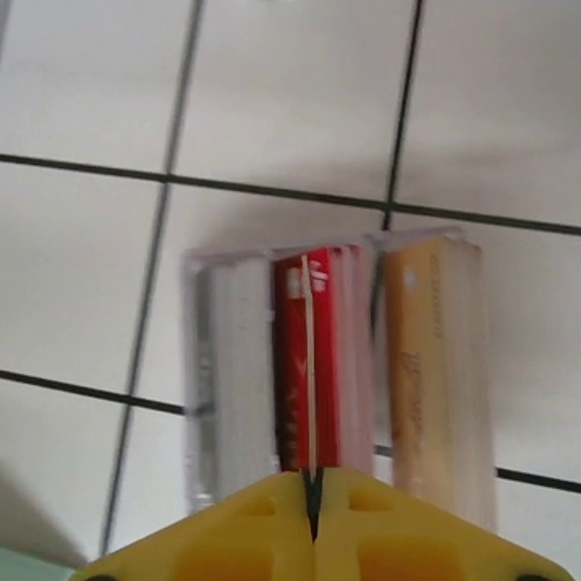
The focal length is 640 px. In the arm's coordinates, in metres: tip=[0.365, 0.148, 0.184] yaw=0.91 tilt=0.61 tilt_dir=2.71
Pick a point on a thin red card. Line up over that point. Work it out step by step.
Thin red card: pixel (309, 364)
Spot straight below the gripper: (371, 423)
Gap right in the image ≈ -0.020 m
Gap up in the image ≈ 0.020 m
Image right, in the arm's axes = (cos(yaw), sin(yaw)) = (cos(0.91), sin(0.91)) = (0.614, 0.790)
Image up, in the arm's axes = (-sin(yaw), cos(yaw)) = (-0.790, 0.614)
Move = gap right * image right + gap up * image up = -0.020 * (0.614, 0.790) + 0.020 * (-0.790, 0.614) = (-0.028, -0.004) m
Target = tip + move = (0.365, 0.148) + (-0.028, -0.004) = (0.337, 0.144) m
Distance to move = sqrt((-0.028)^2 + (-0.004)^2) = 0.028 m
Lined up already (within 0.02 m)? 0.028 >= 0.02, so no
